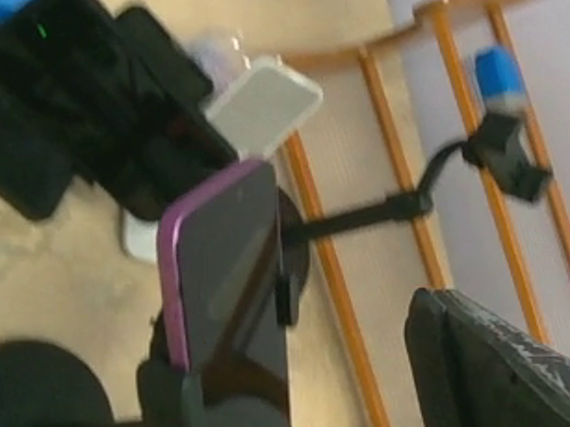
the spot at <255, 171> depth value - 0.295 m
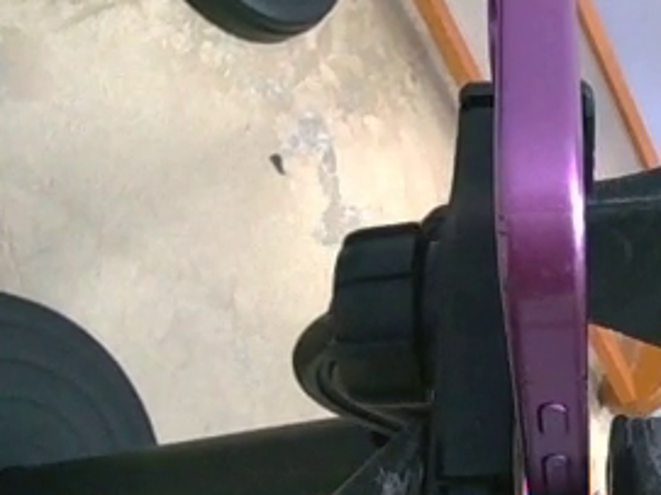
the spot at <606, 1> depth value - 0.690 m
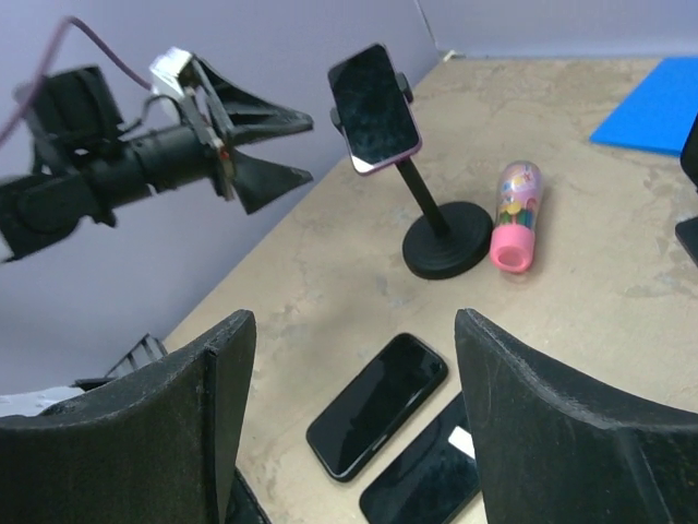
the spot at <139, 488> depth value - 0.070 m
